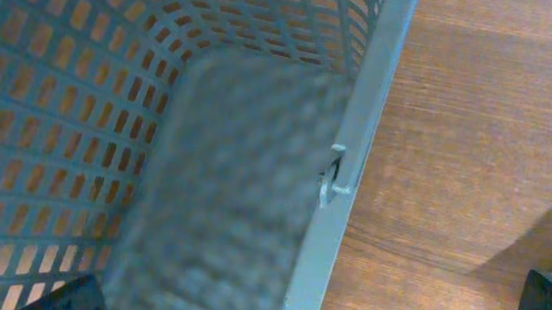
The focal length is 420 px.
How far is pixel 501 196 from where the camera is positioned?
420mm

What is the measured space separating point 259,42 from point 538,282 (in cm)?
42.4

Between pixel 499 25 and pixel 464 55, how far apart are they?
0.053 meters

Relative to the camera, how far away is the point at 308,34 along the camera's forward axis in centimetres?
41.2

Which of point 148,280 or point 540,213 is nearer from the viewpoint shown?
point 540,213

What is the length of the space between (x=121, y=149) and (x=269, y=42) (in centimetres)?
19.8

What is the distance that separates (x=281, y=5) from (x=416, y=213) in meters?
0.254

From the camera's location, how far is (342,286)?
0.451m

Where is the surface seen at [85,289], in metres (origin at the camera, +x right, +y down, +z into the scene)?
(-0.040, 0.028, 0.092)

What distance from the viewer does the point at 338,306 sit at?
0.449m

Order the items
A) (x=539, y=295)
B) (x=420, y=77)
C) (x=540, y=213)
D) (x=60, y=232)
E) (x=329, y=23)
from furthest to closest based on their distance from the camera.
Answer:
(x=420, y=77), (x=60, y=232), (x=540, y=213), (x=329, y=23), (x=539, y=295)

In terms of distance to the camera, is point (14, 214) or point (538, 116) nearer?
point (14, 214)

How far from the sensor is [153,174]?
51.2cm

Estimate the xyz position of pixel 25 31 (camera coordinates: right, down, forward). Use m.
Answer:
(-0.189, -0.094, 0.334)

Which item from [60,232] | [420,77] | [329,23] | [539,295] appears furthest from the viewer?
[420,77]

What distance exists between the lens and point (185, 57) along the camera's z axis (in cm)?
51.6

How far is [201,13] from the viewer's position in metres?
0.451

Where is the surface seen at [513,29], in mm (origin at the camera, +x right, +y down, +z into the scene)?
(268, -142, 449)

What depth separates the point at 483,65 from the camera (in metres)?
0.451

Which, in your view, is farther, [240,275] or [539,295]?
[240,275]

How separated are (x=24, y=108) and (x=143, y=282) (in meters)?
0.234

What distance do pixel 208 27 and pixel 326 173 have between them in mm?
341

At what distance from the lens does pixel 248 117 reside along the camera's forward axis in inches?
19.32
